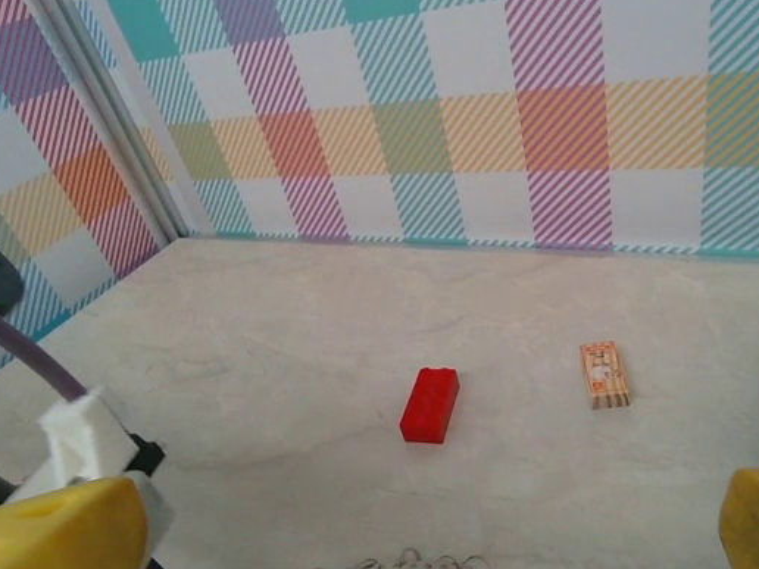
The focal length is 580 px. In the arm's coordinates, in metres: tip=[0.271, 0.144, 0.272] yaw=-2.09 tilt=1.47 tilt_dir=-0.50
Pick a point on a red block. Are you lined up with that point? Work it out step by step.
Red block: pixel (430, 405)
Going straight down, the gripper lands: below the picture
Offset right in the picture ≈ -0.047 m
Offset up in the picture ≈ 0.275 m
Picture right, in the arm's axes = (cos(yaw), sin(yaw)) = (cos(-2.09), sin(-2.09)) = (-0.496, -0.868)
Picture up, in the arm's axes = (-sin(yaw), cos(yaw)) = (0.868, -0.496)
Move = offset right * picture right + offset up * picture up = -0.047 * (-0.496, -0.868) + 0.275 * (0.868, -0.496) = (0.262, -0.096) m
New position = tip + move = (0.271, 0.144) + (0.262, -0.096) = (0.533, 0.048) m
Length of the move = sqrt(0.262^2 + (-0.096)^2) = 0.279 m
Lined up (within 0.02 m)? 0.279 >= 0.02, so no
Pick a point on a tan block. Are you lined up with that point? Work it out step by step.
Tan block: pixel (605, 374)
Going straight down, the gripper lands: below the picture
Offset right in the picture ≈ 0.091 m
Offset up in the picture ≈ 0.282 m
Picture right, in the arm's axes = (cos(yaw), sin(yaw)) = (cos(-2.09), sin(-2.09)) = (-0.496, -0.868)
Picture up, in the arm's axes = (-sin(yaw), cos(yaw)) = (0.868, -0.496)
Move = offset right * picture right + offset up * picture up = 0.091 * (-0.496, -0.868) + 0.282 * (0.868, -0.496) = (0.200, -0.219) m
New position = tip + move = (0.271, 0.144) + (0.200, -0.219) = (0.471, -0.075) m
Length of the move = sqrt(0.200^2 + (-0.219)^2) = 0.297 m
Lined up (within 0.02 m)? 0.297 >= 0.02, so no
